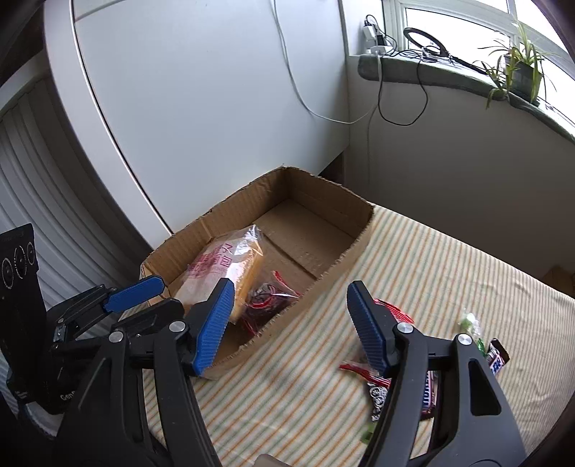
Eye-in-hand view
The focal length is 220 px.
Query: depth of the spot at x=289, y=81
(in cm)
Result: Roughly 38.5cm
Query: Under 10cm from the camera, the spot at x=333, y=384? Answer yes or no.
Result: No
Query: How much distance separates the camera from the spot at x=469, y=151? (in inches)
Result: Roughly 16.8in
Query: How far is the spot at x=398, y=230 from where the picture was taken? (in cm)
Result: Roughly 28.5cm
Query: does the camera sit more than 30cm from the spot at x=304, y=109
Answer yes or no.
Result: Yes
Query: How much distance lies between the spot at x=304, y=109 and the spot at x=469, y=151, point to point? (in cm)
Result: Roughly 46.3cm
